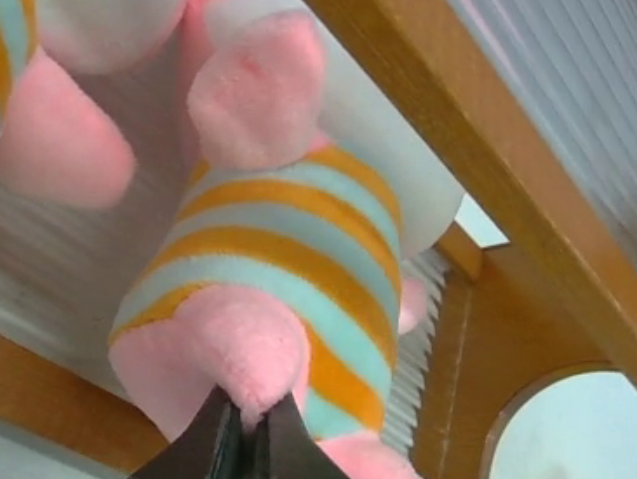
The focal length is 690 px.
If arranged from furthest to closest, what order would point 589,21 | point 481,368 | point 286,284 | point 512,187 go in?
point 481,368
point 589,21
point 286,284
point 512,187

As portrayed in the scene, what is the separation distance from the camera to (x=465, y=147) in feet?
0.359

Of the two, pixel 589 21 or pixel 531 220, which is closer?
pixel 531 220

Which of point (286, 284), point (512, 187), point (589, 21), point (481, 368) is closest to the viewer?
point (512, 187)

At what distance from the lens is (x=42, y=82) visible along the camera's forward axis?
0.509 feet

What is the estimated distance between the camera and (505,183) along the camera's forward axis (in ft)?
0.378

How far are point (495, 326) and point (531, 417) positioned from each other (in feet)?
0.423

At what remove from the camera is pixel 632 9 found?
20.5cm

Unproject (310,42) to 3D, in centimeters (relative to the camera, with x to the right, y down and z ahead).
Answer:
(-0.2, -4.5, 16.2)

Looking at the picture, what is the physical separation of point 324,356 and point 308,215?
0.114 ft

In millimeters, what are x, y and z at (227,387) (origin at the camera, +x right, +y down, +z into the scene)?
(-17, 28, 125)

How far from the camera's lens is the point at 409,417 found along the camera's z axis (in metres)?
0.343

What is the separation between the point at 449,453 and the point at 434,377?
0.044m

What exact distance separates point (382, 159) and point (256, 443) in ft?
0.362

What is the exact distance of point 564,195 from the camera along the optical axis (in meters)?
0.130

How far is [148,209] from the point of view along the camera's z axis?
9.79 inches

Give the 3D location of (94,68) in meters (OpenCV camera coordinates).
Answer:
(-0.054, -0.041, 0.168)

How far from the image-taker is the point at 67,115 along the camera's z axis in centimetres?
16.0

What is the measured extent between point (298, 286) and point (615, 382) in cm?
49.8

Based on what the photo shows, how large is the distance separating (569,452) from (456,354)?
18.9cm

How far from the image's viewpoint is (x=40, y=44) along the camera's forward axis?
6.10 inches

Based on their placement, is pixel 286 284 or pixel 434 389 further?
pixel 434 389

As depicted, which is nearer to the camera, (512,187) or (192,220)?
(512,187)
